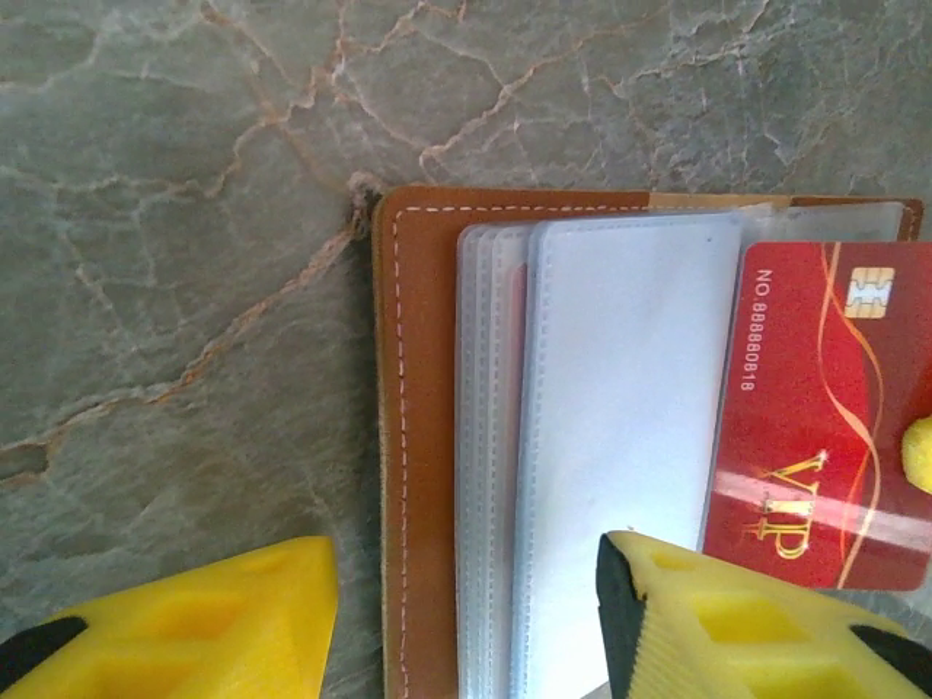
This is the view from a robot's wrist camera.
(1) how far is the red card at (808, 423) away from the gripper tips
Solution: 8.4 cm
